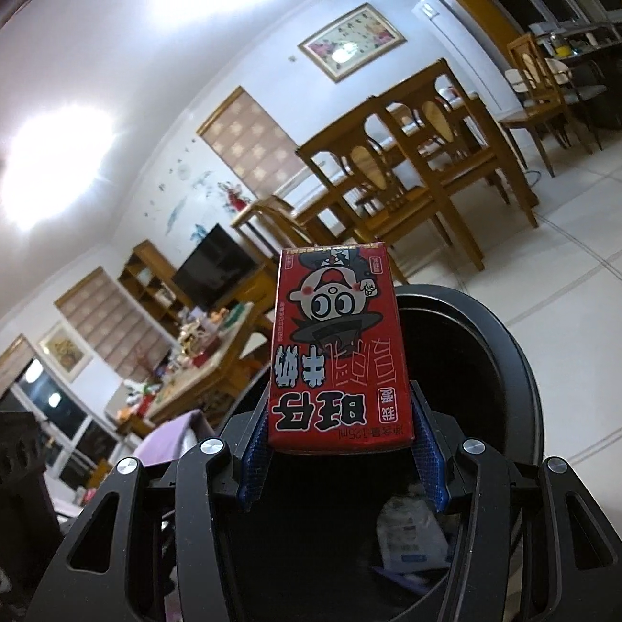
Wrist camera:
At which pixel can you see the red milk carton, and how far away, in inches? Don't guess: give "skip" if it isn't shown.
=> (335, 349), 4.2 in
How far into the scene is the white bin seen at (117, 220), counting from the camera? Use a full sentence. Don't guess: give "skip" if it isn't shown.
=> skip
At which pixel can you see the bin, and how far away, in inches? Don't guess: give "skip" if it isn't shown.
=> (505, 354), 5.1 in
